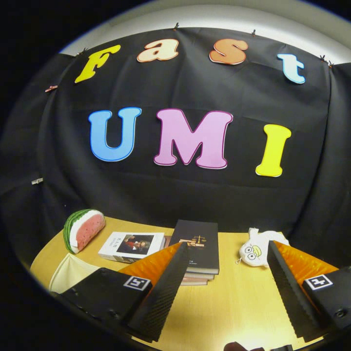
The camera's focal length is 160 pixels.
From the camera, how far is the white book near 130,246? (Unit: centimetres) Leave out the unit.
54.5
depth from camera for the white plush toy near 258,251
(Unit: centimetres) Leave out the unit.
44.2
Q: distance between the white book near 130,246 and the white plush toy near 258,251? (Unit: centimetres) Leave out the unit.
47.1
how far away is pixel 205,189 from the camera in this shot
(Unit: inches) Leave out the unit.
30.8
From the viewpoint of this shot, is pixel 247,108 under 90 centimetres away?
yes
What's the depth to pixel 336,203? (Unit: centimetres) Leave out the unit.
52.8
